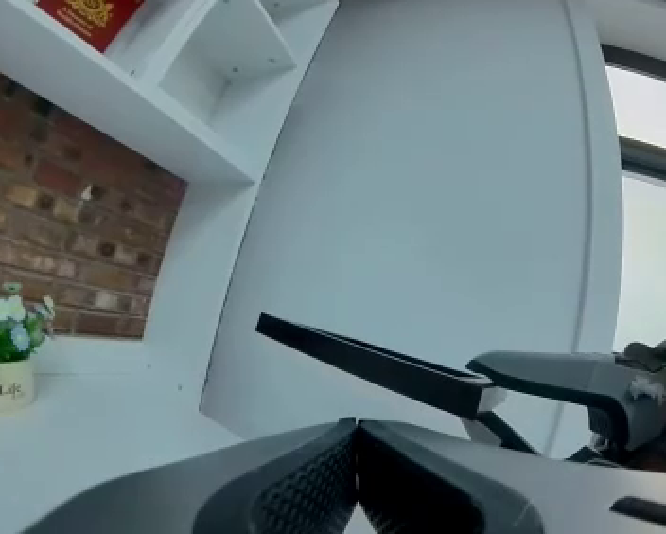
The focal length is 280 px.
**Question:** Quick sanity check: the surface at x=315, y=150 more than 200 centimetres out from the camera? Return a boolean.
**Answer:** false

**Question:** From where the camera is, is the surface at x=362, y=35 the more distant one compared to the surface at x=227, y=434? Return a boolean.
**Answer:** true

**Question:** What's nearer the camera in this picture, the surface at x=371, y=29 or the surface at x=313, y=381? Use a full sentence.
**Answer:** Of the surface at x=371, y=29 and the surface at x=313, y=381, the lower depth value goes to the surface at x=313, y=381.

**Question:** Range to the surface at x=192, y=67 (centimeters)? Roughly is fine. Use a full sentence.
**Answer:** The distance between the lens and the surface at x=192, y=67 is 65 centimetres.

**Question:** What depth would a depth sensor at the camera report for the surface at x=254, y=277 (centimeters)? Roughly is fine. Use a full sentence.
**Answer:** From the lens, the surface at x=254, y=277 is about 100 centimetres away.

